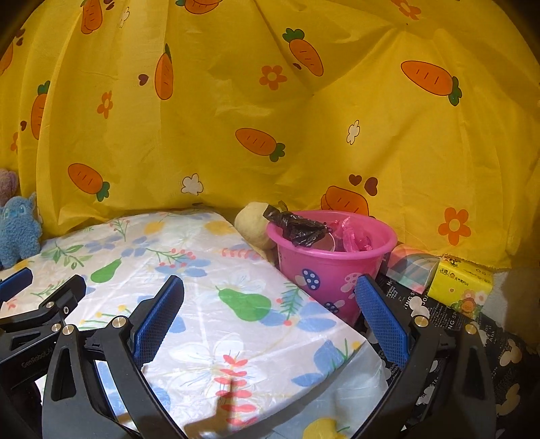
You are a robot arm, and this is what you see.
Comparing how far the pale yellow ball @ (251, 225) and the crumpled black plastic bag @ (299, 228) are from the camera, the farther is the pale yellow ball.
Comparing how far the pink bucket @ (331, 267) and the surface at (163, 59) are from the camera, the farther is the surface at (163, 59).
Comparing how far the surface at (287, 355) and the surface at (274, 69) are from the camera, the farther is the surface at (274, 69).
